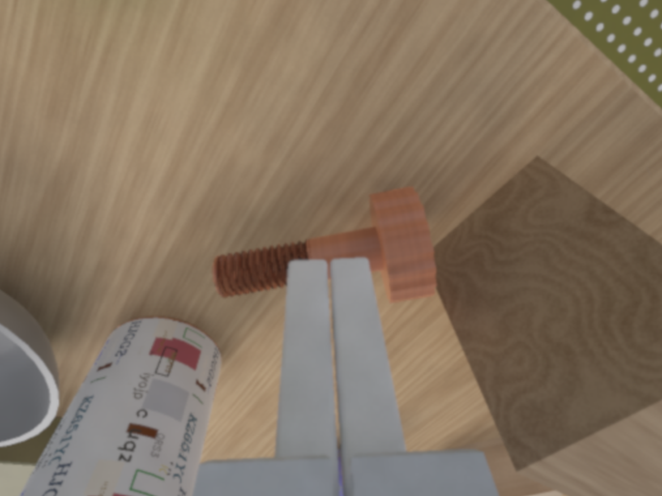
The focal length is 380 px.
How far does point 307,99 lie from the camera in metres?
0.120

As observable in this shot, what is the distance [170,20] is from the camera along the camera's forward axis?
0.105 metres

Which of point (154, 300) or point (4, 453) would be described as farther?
point (4, 453)

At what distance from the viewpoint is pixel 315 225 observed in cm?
14.7

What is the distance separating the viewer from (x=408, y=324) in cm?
18.3

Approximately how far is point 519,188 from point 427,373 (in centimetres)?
11.4

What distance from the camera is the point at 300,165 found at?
0.133 meters

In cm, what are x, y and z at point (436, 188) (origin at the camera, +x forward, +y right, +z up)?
(14.1, 3.9, 2.2)

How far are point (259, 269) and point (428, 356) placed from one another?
113mm

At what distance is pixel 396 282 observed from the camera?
0.118 m

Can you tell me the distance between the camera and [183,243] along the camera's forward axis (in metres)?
0.149

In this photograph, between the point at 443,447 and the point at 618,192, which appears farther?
the point at 443,447

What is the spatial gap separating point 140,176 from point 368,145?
0.268ft

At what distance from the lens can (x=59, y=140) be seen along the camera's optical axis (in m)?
0.122

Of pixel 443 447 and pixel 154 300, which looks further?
pixel 443 447

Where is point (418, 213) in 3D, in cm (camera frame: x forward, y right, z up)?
(11.5, 2.6, 1.1)

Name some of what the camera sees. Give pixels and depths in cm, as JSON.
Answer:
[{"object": "block", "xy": [599, 356], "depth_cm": 8.9}, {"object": "can", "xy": [124, 445], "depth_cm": 12.1}, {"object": "bolt", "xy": [397, 246], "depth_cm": 11.4}]

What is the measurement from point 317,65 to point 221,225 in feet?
0.224
